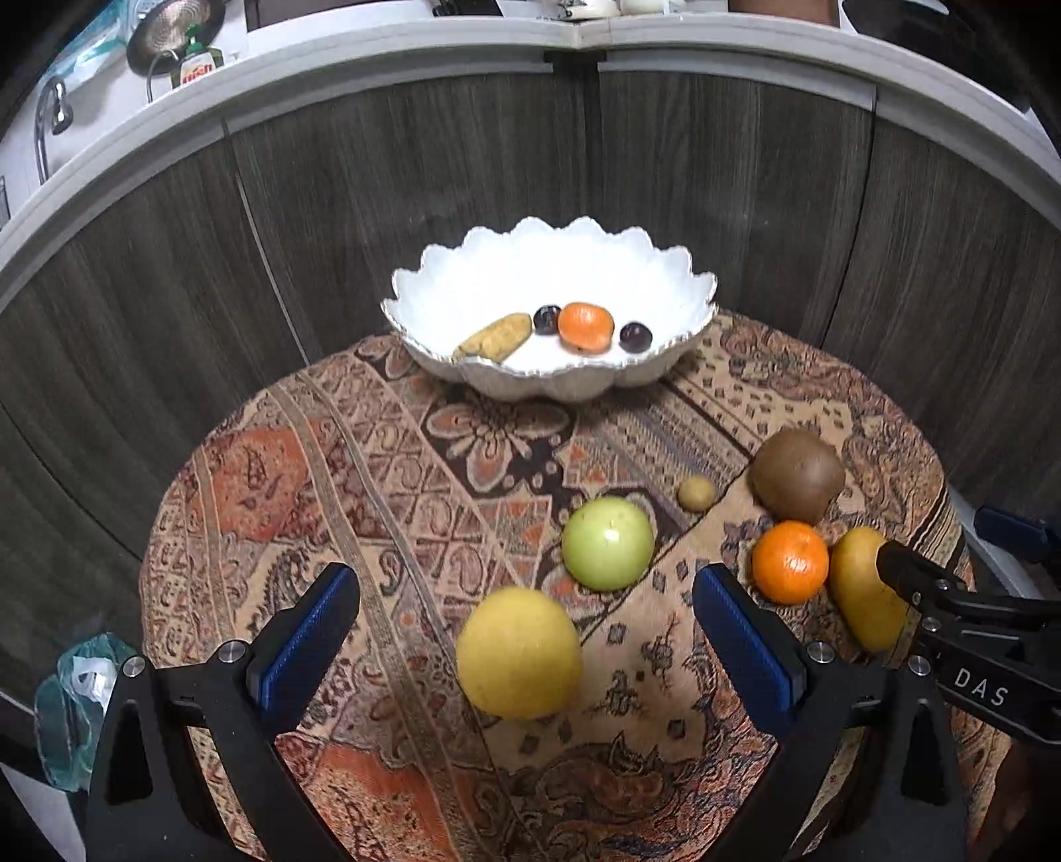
If the kiwi swapped spots with whatever lies at the centre of the frame, would the kiwi head right or left?
[a] right
[b] left
b
If the arm reached for the image centre instead of the small yellowish fruit @ (697, 492), which way would it be off from the small yellowish fruit @ (697, 492), right or left?
[a] right
[b] left
b
Was the camera aimed too far left to have the kiwi centred?
[a] no
[b] yes
b
